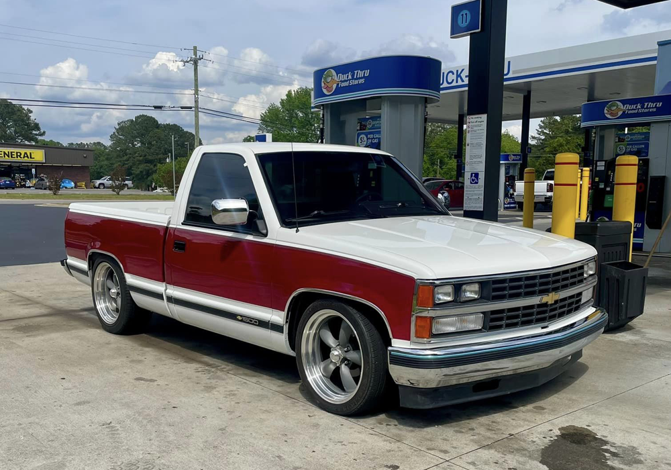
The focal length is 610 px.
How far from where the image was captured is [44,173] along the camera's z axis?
261 ft

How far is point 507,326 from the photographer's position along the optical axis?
3.87 m

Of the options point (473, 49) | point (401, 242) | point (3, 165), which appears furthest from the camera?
point (3, 165)

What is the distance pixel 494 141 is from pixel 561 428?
5341mm

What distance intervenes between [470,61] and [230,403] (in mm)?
6213

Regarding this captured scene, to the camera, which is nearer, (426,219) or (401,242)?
(401,242)

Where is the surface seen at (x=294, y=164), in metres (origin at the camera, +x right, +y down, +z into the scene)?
(-0.33, -0.58, 5.05)

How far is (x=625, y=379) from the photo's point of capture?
4.99m

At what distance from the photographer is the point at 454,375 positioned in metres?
3.64

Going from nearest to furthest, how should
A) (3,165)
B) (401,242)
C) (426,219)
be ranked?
(401,242), (426,219), (3,165)

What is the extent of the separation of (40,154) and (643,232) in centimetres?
7694

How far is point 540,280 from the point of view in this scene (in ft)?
13.0

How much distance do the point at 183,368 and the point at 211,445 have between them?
5.39ft

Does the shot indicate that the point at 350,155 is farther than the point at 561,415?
Yes

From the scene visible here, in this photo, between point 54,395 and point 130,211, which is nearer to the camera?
point 54,395

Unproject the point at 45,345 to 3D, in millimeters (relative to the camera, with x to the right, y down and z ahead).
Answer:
(-2806, 1070, 5957)

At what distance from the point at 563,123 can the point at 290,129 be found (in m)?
34.0

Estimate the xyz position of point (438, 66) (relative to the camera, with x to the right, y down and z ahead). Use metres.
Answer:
(2.37, -3.88, 14.13)

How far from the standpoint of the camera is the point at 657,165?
1280 centimetres

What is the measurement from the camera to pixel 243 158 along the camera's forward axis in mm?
5070

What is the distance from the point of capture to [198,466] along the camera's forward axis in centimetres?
342

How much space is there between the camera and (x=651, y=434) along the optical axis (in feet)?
12.8

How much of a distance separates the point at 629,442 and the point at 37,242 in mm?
14488
